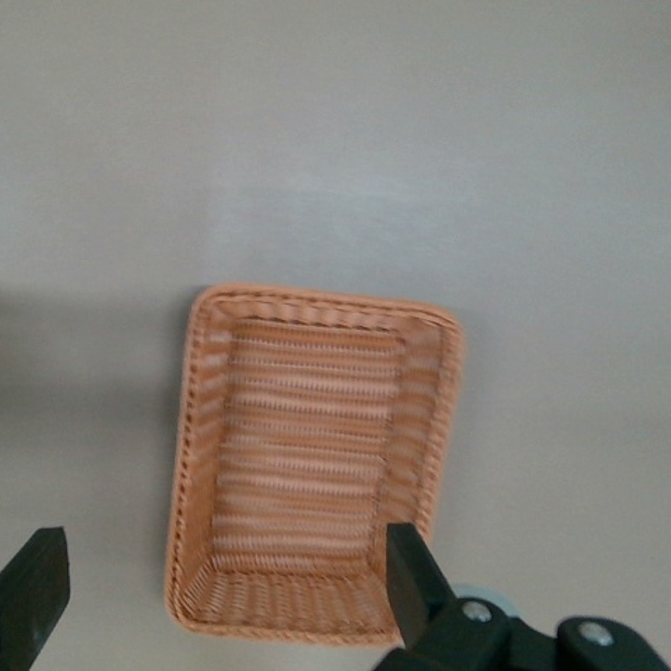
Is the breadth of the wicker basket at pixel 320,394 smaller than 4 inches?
No
